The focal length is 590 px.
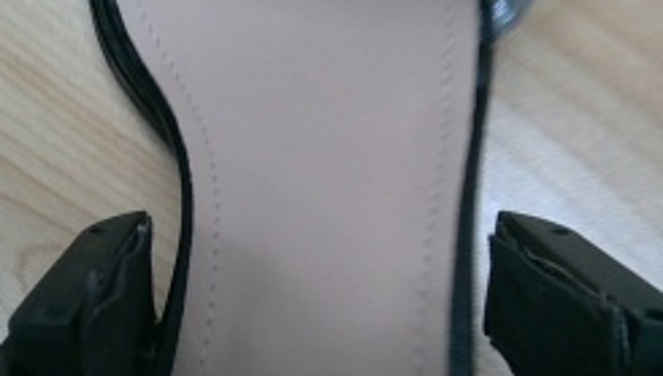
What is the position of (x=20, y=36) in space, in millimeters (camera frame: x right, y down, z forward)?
(-74, -36, 134)

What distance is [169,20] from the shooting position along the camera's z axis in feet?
0.396

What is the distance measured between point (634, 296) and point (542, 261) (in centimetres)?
1.4

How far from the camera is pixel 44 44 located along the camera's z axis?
13.4 cm

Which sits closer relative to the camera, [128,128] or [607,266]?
[607,266]

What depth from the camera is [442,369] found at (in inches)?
3.84

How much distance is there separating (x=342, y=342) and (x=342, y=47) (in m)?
0.058

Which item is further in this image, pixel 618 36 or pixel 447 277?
pixel 618 36

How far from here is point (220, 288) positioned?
104mm

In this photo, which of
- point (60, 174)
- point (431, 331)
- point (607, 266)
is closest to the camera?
point (607, 266)

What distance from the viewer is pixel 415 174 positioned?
11.0cm

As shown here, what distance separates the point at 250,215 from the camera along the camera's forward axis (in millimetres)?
108

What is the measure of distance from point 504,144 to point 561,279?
57mm

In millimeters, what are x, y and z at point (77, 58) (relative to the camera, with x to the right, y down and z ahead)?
(-59, -30, 133)

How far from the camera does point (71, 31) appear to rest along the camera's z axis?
0.441 feet

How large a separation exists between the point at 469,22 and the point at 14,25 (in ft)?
0.338

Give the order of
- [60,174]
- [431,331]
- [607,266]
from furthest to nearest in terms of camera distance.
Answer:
[60,174]
[431,331]
[607,266]

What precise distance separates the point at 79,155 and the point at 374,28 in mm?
71

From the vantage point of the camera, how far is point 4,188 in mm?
128

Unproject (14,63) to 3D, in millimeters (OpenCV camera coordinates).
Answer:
(-75, -29, 133)

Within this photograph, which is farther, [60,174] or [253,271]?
[60,174]

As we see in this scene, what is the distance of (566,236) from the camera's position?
9.0cm

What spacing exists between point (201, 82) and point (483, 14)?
0.191 feet
